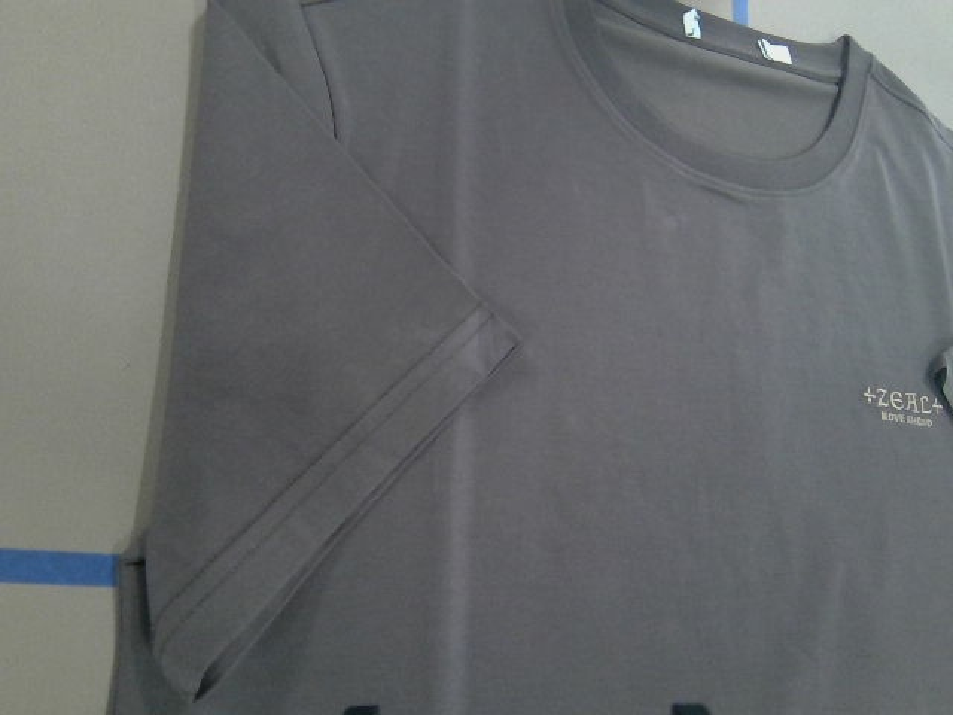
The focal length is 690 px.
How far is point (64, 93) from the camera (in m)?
0.246
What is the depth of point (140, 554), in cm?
22.3
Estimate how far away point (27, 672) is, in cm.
20.6
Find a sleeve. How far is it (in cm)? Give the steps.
Location: (332, 343)
Edge pixels: (173, 346), (479, 382)
Size in the image = sqrt((479 - 173)^2 + (382 - 346)^2) = 308 px
Physical size ≈ 11.3 cm
Distance from the camera = focal length * physical size / size in the image = 690 * 11.3 / 308 = 25.3 cm
